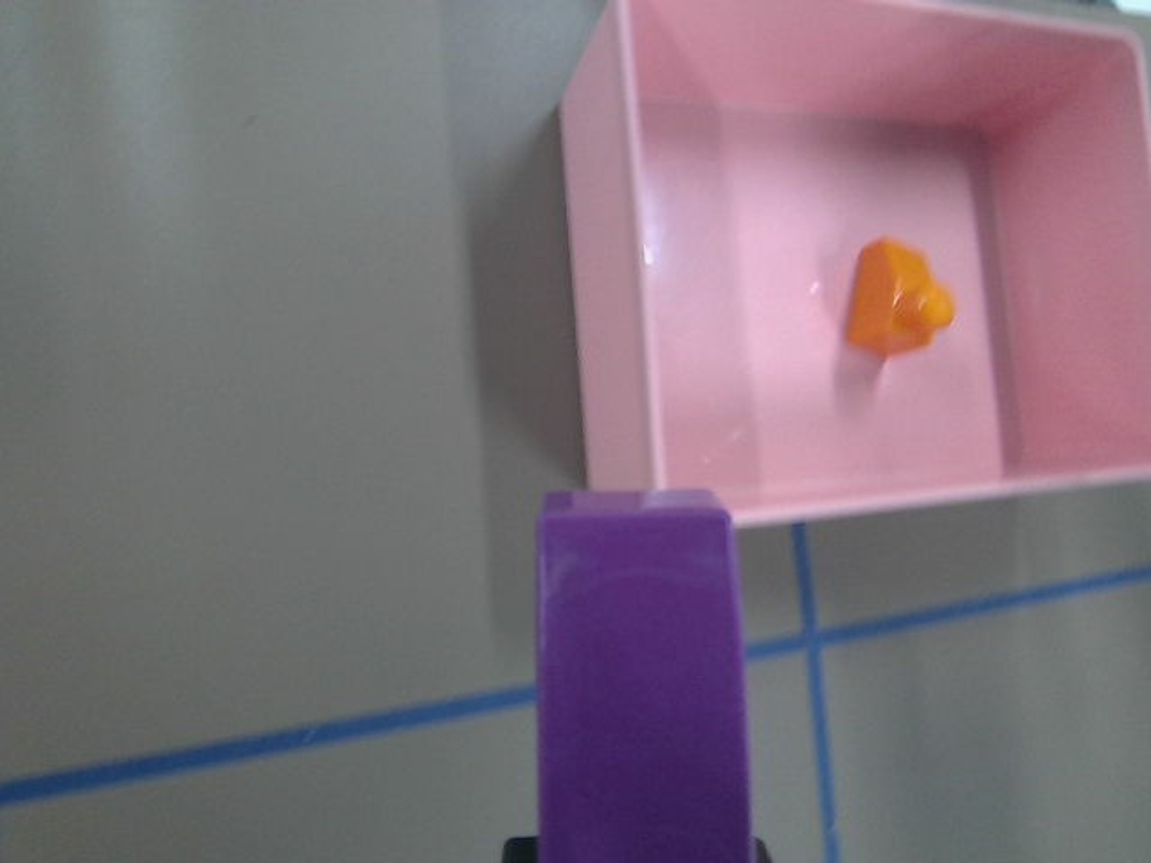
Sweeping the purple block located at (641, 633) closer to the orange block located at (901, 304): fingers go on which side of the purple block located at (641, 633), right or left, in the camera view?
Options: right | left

left

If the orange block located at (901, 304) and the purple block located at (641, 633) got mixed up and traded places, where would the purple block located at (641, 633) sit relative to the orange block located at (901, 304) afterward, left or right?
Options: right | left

right

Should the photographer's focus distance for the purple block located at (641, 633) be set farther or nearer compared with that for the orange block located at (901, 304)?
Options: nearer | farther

nearer

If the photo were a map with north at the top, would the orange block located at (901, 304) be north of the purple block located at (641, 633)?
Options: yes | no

yes

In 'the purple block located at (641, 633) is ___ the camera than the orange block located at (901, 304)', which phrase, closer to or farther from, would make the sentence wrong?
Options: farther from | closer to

farther from

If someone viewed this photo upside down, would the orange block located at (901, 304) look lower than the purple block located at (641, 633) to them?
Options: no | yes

yes

